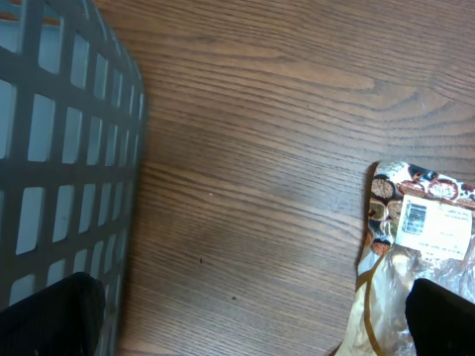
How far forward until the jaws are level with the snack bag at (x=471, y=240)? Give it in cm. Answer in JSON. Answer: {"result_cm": 12.6}
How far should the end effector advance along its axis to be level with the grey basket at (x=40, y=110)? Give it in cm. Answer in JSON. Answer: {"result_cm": 6.0}
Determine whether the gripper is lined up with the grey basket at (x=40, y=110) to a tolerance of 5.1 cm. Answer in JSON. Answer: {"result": false}
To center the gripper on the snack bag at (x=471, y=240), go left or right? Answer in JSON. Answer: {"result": "right"}
